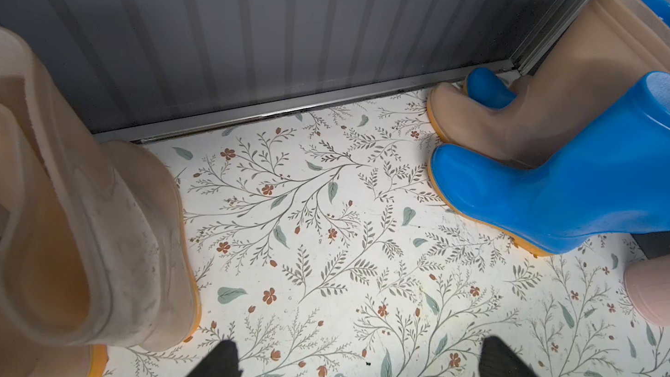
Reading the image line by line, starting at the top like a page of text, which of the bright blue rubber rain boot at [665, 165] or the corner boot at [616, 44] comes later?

the bright blue rubber rain boot

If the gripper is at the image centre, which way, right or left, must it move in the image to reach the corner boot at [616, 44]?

right

